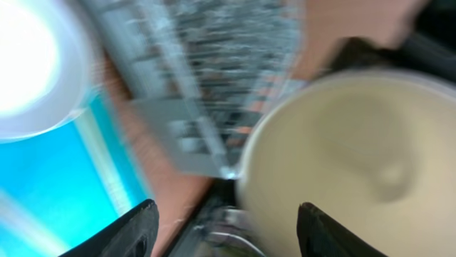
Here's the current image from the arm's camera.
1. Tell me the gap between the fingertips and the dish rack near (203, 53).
Around 34.8 cm
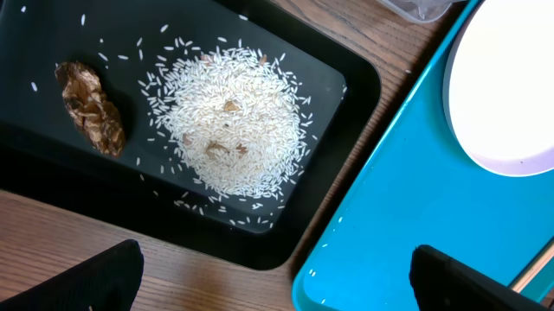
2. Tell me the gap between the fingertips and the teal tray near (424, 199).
Around 24.1 cm
